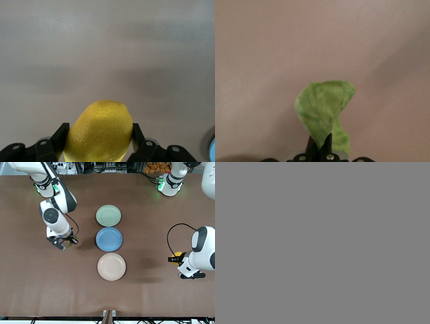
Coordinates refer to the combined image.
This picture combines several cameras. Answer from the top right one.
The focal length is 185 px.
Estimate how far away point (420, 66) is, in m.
0.280
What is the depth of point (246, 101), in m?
0.288
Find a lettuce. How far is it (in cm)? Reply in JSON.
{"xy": [323, 112], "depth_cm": 16.5}
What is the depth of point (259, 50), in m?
0.276
